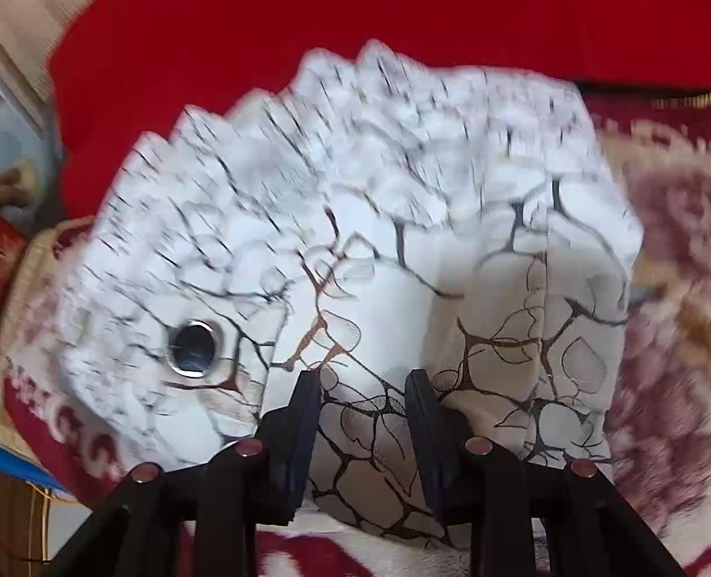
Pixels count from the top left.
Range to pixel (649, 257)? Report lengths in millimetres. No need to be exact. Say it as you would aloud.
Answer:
One hundred fifty-two millimetres.
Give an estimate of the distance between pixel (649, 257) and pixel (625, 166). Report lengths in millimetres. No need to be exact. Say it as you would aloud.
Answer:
Eighty-eight millimetres.
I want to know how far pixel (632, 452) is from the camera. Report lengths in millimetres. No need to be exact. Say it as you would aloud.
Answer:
One hundred seven millimetres.
